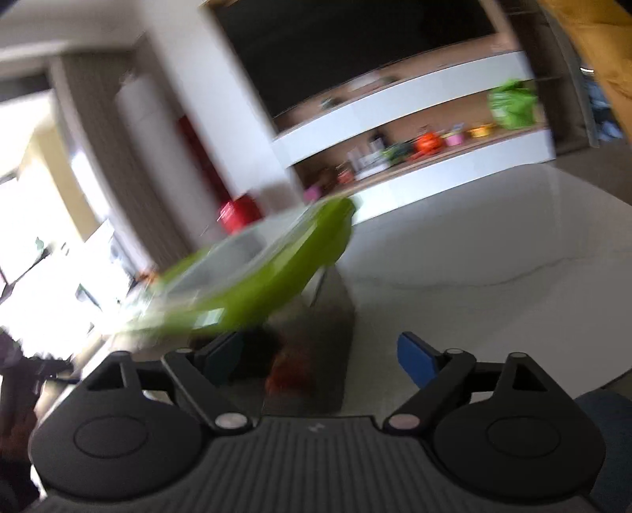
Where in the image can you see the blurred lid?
(268,272)

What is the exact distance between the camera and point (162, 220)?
177.5cm

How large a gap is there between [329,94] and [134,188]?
1398 mm

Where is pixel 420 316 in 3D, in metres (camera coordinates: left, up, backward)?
(-0.116, -0.057, -0.323)

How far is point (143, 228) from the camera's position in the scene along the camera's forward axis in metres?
1.633

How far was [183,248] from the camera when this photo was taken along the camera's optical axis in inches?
73.75

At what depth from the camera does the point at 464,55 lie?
126.9 centimetres

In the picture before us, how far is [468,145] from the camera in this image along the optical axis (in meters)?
1.496

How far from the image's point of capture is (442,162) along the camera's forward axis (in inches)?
60.77

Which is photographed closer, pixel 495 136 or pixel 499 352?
pixel 499 352

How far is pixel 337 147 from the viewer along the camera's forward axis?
1875mm

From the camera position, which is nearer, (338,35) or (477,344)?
(477,344)

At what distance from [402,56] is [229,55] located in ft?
3.449

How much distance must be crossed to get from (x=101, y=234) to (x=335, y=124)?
1.927 m

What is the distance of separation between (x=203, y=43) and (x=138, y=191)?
1.080 meters

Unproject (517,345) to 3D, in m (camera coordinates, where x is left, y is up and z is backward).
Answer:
(-0.178, -0.071, -0.214)

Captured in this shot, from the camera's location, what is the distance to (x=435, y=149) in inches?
63.52
